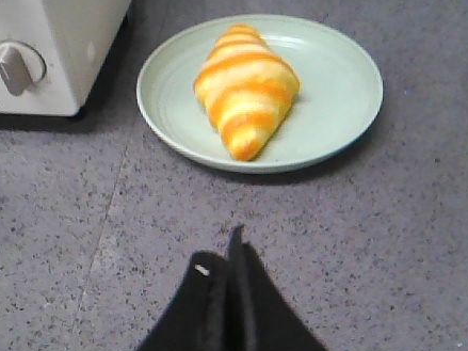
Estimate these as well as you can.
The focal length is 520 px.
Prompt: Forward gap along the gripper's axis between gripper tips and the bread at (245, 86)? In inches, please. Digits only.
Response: 11.2

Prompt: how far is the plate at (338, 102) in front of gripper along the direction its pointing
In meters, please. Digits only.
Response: 0.316

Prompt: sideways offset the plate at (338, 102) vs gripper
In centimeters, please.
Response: right: 9.5

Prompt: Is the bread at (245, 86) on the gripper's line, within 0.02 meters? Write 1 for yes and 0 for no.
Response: 0

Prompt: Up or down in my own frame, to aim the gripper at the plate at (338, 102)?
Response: down

